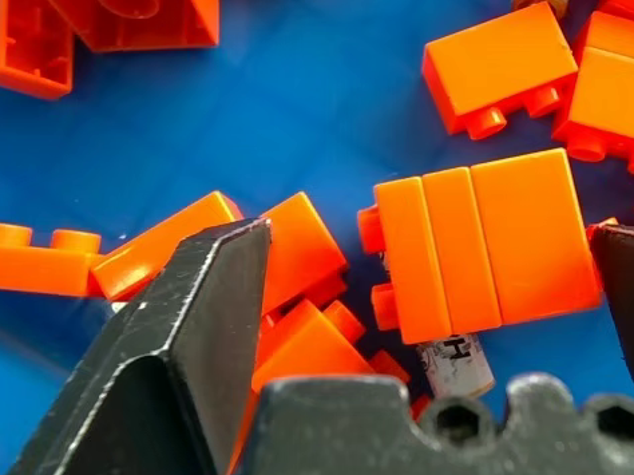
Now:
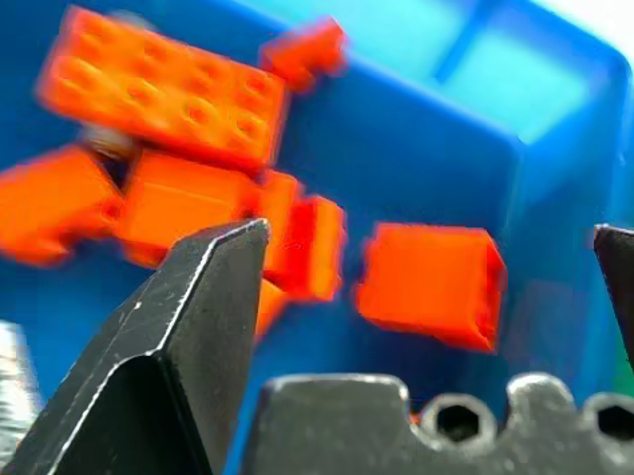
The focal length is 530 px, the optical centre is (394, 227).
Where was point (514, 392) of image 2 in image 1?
on the gripper
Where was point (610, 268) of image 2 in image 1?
on the gripper
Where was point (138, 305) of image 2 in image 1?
on the gripper
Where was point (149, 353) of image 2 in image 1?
on the gripper
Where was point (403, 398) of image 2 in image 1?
on the gripper
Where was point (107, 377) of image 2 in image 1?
on the gripper
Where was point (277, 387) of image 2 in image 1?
on the gripper
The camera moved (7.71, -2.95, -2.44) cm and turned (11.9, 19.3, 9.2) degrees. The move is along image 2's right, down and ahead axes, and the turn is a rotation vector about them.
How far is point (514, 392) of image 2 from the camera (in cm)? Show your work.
Same point in image 1: it moves with the camera, so can't triangulate
Depth ≈ 5.6 cm
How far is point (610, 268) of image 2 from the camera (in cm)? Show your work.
Same point in image 1: it moves with the camera, so can't triangulate
Depth ≈ 9.7 cm
